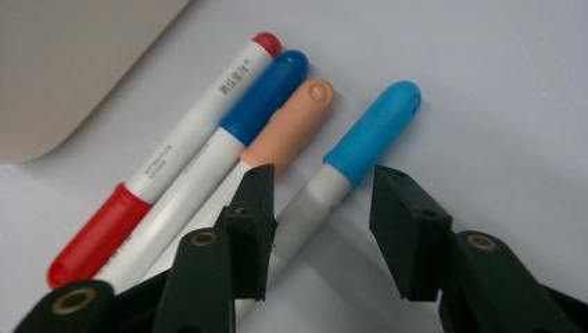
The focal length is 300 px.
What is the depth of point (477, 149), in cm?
11.9
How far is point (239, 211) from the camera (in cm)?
7.2
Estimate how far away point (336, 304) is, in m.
0.110
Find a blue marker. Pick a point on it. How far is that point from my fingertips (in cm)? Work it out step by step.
Where the fingertips would meet: pixel (317, 190), depth: about 11.2 cm
Blue marker: pixel (211, 164), depth: about 11.7 cm
Forward = object depth - fingertip depth = 11.7 - 11.2 = 0.5 cm
Right of the fingertips: about -4.1 cm
Down from the fingertips: about -1.0 cm
Straight-line distance = sqrt(forward^2 + right^2 + down^2) = sqrt(0.5^2 + (-4.1)^2 + (-1.0)^2) = 4.2 cm
